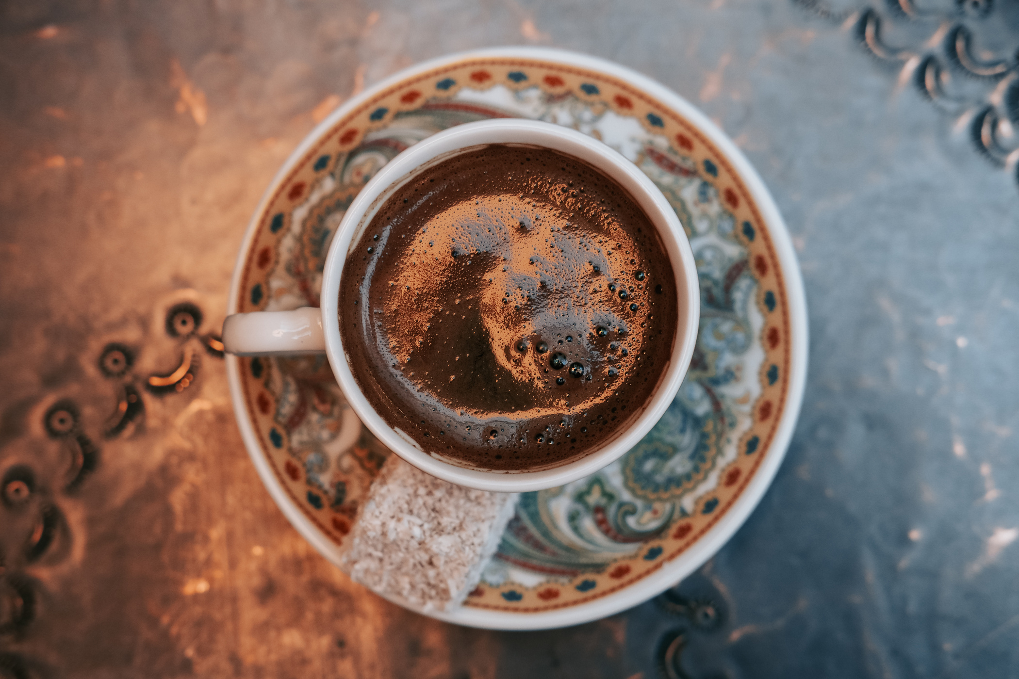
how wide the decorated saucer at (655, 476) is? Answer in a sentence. The decorated saucer at (655, 476) measures 11.9 centimeters across.
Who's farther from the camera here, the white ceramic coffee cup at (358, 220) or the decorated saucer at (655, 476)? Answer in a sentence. Of the white ceramic coffee cup at (358, 220) and the decorated saucer at (655, 476), the one with the larger depth is the decorated saucer.
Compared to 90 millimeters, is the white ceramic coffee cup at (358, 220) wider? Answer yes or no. no
